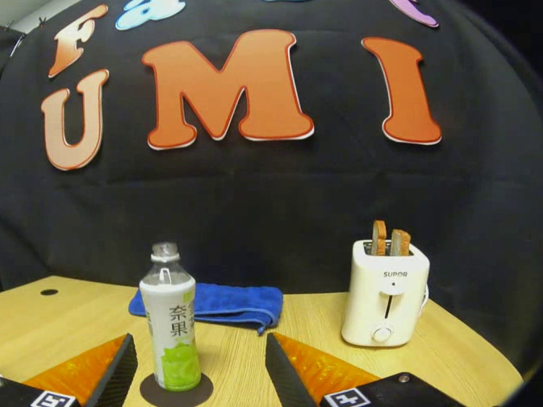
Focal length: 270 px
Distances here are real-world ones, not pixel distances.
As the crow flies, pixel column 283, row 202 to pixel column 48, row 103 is 28.7 inches.
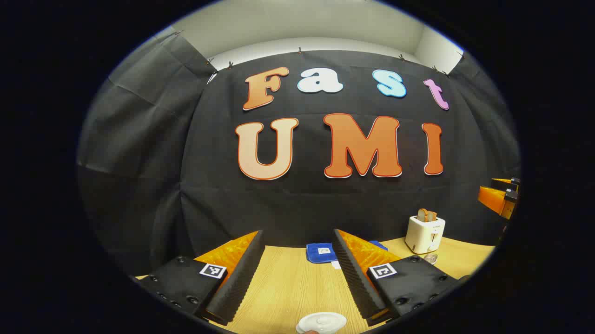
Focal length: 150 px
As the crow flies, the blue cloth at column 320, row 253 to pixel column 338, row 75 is 39.8 inches.
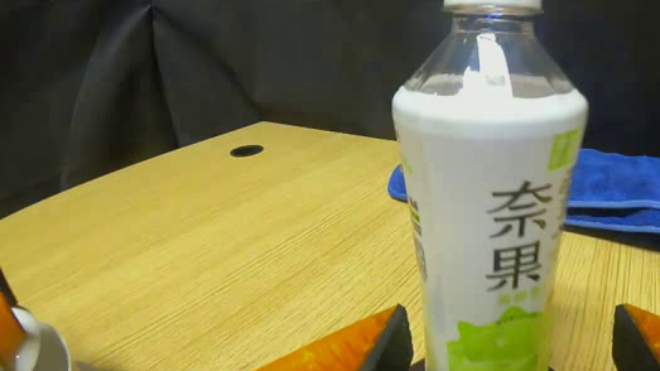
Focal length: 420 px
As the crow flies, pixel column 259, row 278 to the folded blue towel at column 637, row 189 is 11.9 inches.
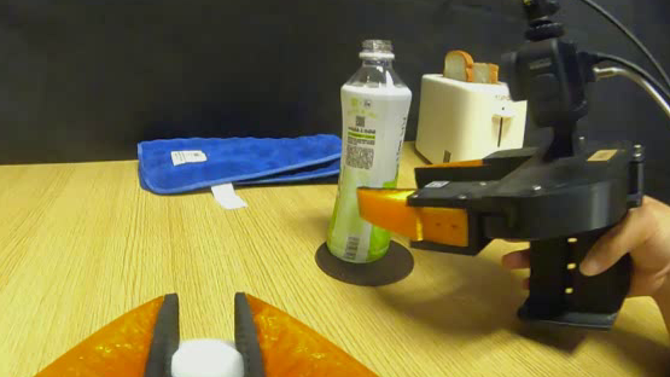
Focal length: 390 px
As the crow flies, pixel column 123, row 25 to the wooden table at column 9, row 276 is 17.3 inches.
